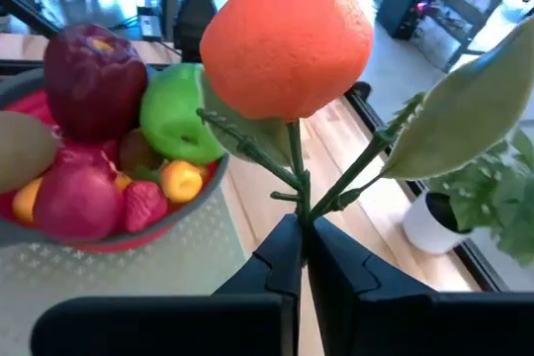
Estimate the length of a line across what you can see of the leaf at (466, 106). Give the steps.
Real size ≈ 2.3 cm
Edge pixels: (445, 77), (494, 144)
Apparent size = √((494 − 445)² + (144 − 77)²) = 83 px
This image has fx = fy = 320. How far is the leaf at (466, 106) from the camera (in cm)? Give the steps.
Depth = focal length × real size ÷ apparent size = 320 × 2.3 ÷ 83 = 8.9 cm
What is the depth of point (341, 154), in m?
0.657
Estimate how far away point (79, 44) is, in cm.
21.5
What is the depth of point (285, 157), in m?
0.109
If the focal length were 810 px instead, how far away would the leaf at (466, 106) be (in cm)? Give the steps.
Depth = focal length × real size ÷ apparent size = 810 × 2.3 ÷ 83 = 22.4 cm
